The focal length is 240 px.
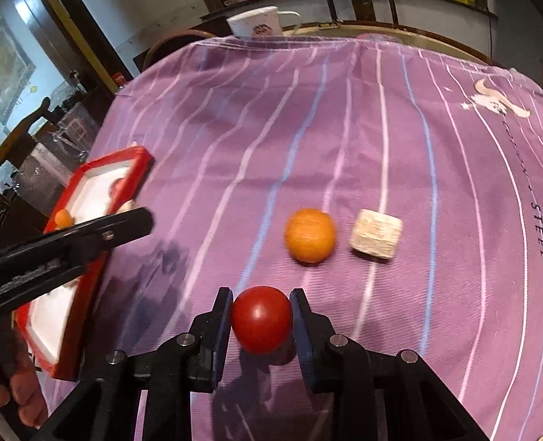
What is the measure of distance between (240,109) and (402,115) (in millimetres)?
197

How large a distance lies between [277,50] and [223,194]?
0.352 meters

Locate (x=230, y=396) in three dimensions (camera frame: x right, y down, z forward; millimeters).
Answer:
(-24, 111, 118)

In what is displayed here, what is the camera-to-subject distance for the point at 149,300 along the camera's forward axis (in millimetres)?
172

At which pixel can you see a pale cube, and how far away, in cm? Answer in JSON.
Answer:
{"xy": [377, 239], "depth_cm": 13.2}

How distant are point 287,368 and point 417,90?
334 millimetres

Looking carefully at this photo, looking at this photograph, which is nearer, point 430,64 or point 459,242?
point 459,242

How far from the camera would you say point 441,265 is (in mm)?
128

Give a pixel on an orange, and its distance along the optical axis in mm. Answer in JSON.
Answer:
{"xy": [310, 235], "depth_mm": 139}

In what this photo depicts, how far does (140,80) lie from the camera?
372 mm

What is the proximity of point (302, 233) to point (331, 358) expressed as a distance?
0.081 meters

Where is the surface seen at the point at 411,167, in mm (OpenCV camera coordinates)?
(118, -46, 173)

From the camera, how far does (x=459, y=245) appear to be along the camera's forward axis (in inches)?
5.10

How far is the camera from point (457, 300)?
112 millimetres

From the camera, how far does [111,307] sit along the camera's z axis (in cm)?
17.8

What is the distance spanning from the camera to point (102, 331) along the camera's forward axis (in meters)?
0.166

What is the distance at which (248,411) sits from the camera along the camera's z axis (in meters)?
0.111

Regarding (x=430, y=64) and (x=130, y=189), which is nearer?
(x=130, y=189)

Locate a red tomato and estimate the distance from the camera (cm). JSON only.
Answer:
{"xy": [261, 324], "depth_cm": 9.9}

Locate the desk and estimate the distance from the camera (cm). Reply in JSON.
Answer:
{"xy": [437, 314], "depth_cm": 11.3}

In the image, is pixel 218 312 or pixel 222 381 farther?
pixel 222 381
